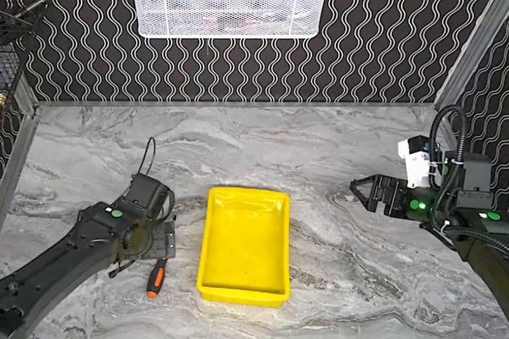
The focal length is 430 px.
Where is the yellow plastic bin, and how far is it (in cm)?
(244, 257), 93.2 cm
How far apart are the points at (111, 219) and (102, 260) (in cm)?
6.4
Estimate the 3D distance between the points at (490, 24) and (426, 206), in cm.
60.0
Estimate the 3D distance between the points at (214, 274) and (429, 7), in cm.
80.6
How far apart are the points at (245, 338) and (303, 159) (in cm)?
47.1
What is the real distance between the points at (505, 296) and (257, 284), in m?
0.479
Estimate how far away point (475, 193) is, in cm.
63.3
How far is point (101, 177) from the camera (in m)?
1.090
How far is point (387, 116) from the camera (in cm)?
120.9
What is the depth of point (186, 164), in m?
1.097
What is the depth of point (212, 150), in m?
1.126
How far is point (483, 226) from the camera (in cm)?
57.6
